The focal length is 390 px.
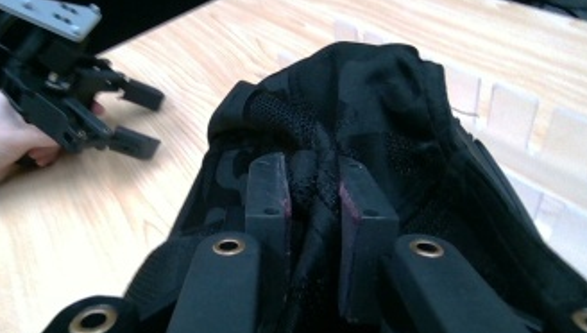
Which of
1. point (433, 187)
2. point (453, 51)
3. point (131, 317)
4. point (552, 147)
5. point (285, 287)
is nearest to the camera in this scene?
point (131, 317)

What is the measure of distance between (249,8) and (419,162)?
0.514 meters

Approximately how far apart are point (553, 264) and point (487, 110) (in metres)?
0.286

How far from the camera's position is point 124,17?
93.5 centimetres

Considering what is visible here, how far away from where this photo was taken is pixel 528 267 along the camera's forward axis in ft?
0.285

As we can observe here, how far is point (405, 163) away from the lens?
0.104m

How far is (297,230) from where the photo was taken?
0.092 m

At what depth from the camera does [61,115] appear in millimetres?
301

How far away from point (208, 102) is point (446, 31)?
281mm

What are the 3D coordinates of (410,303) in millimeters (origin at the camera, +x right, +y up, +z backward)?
(18, -22, -62)

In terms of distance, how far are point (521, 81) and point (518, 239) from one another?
1.132 feet

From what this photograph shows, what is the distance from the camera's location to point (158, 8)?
38.30 inches

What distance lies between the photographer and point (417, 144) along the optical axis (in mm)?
104

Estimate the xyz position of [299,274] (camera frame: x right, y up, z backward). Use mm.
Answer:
(1, -24, -85)

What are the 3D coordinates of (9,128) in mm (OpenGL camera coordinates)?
(-255, 35, -335)

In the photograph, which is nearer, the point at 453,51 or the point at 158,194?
the point at 158,194

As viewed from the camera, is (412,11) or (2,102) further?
(412,11)

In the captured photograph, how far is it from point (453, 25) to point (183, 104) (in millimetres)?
320

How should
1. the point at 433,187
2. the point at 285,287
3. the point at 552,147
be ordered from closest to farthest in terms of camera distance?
the point at 285,287 < the point at 433,187 < the point at 552,147

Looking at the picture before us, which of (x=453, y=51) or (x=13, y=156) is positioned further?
(x=453, y=51)

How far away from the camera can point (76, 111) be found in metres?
0.309

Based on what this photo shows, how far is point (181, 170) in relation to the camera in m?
0.347

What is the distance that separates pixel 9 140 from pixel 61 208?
0.256ft
